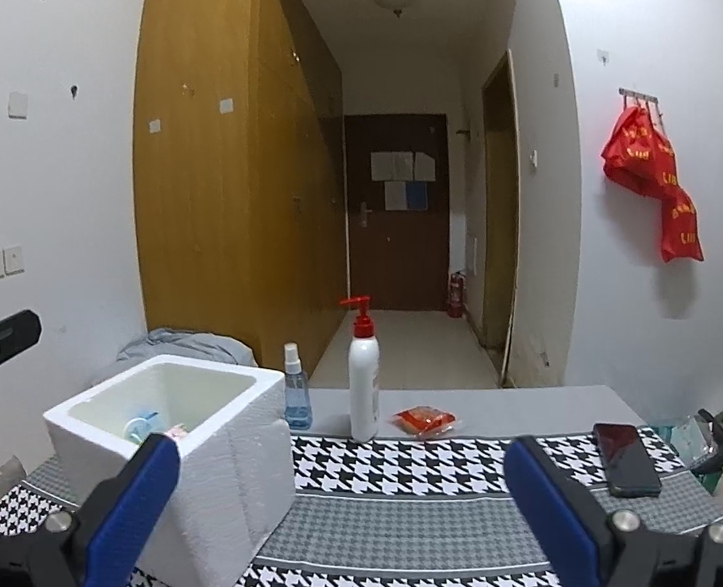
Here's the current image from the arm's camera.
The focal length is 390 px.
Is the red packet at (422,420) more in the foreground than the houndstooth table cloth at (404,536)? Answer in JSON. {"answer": false}
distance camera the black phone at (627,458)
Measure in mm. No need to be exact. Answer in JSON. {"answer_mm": 407}
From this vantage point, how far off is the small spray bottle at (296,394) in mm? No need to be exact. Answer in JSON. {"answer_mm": 558}
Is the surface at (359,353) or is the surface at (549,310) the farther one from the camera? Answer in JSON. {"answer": "surface at (549,310)"}
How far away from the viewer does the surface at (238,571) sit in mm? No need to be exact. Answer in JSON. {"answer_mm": 280}
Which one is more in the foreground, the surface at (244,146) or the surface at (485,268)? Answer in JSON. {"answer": "surface at (244,146)"}
